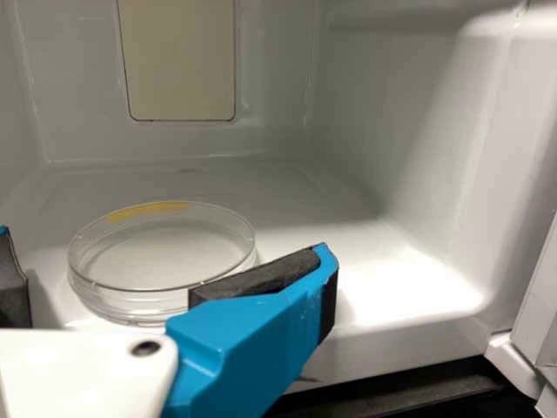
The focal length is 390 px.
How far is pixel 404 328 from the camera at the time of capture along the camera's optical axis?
197mm

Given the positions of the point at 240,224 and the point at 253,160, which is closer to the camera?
the point at 240,224

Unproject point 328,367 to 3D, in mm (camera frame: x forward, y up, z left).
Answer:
(191, -78, -26)

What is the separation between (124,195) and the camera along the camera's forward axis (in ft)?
1.099

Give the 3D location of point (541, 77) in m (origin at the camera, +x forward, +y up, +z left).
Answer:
(0.168, 0.055, -0.114)

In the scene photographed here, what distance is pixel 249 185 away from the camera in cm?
36.6

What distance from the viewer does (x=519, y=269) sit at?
19.7 cm

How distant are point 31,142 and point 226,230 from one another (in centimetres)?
24.9

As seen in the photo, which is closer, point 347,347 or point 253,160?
point 347,347

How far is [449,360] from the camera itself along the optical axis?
0.218m

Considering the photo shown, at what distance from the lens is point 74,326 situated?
18.3 cm

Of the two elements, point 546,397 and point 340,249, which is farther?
point 340,249

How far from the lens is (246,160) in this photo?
1.438 ft

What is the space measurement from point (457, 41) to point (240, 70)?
0.241m

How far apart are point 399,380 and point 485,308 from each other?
6.0cm

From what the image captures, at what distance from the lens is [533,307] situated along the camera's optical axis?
0.191m

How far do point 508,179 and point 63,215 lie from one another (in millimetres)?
290

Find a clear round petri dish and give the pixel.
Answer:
[161,256]
